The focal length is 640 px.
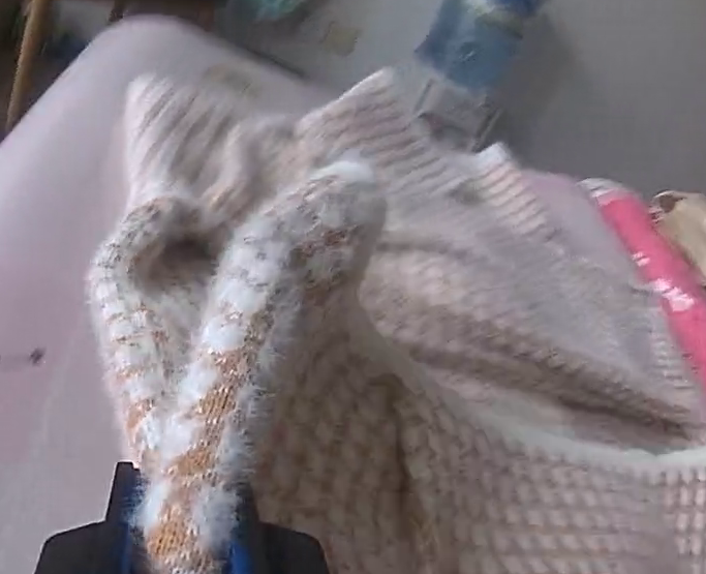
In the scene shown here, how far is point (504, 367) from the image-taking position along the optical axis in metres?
0.307

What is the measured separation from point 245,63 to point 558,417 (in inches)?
18.01

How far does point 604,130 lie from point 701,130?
1.617 feet

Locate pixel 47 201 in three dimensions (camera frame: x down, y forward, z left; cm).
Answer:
(-4.4, 28.4, 14.8)

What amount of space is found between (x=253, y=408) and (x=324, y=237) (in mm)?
39

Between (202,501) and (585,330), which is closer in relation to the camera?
(202,501)

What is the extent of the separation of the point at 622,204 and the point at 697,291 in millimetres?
173

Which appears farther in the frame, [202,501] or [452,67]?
[452,67]

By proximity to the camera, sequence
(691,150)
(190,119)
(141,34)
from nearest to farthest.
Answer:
(190,119)
(141,34)
(691,150)

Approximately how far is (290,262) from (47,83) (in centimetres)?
161.5

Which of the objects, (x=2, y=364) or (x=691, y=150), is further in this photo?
(x=691, y=150)

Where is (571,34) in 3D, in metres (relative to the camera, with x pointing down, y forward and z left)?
(-0.835, 1.948, -0.780)

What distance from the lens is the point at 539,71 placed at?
6.604 feet

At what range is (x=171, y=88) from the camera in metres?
0.382

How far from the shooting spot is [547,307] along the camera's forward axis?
1.240 ft

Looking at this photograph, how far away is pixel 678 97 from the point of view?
213.0 cm

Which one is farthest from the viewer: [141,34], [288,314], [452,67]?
[452,67]

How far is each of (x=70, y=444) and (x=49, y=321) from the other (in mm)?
59

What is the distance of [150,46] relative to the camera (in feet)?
1.726

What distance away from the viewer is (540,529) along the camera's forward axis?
0.200 meters

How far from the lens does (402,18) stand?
1848 mm

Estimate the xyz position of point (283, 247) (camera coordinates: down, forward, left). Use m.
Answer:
(-0.008, 0.125, 0.014)

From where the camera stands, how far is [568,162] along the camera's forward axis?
223.5 cm
